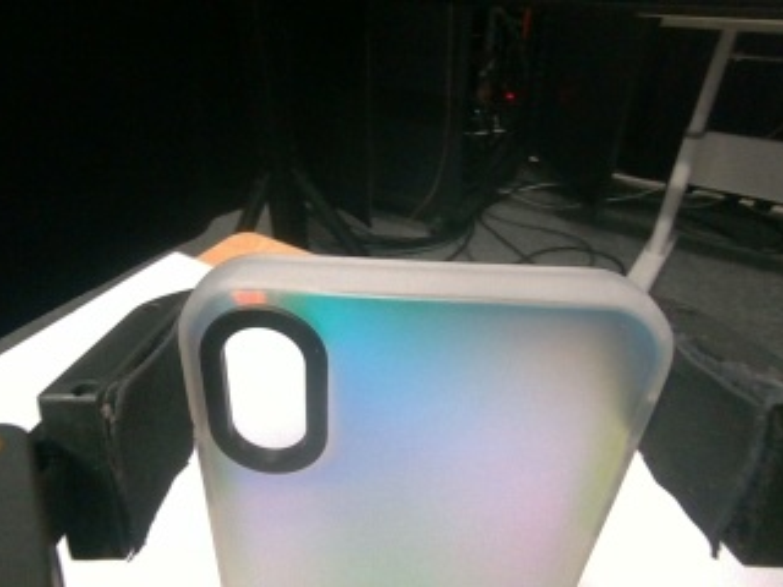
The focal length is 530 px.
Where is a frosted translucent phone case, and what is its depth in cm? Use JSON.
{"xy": [485, 372], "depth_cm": 7.3}
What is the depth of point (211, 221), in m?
1.582
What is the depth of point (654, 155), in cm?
178.7
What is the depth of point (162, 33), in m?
1.247
